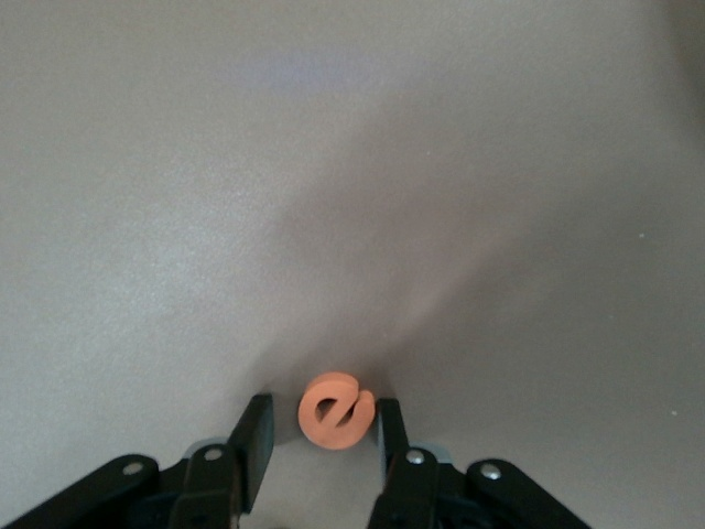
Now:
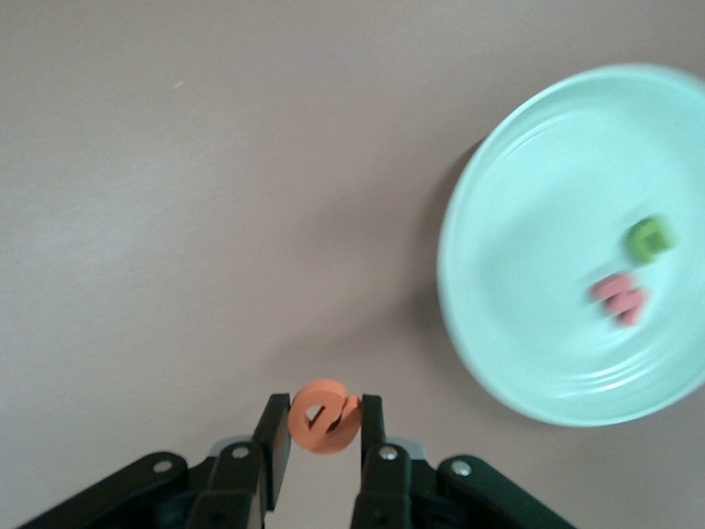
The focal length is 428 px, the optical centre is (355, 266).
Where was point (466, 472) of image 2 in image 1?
on the gripper
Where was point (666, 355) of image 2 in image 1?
out of view
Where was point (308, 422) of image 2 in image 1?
moved
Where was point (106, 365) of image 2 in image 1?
[182, 243]
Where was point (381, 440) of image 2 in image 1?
on the gripper
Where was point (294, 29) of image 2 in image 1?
out of view
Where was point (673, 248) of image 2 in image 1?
out of view
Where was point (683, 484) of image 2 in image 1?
out of view
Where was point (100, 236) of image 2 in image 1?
[135, 32]
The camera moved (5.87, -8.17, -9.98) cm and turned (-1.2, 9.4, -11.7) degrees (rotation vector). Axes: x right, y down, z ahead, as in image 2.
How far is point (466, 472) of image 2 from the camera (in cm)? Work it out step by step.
Same point in image 1: it moves with the camera, so can't triangulate
Depth ≈ 10.6 cm
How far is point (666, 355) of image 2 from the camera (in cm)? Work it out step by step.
Same point in image 1: out of view, so can't triangulate
Depth ≈ 26.2 cm
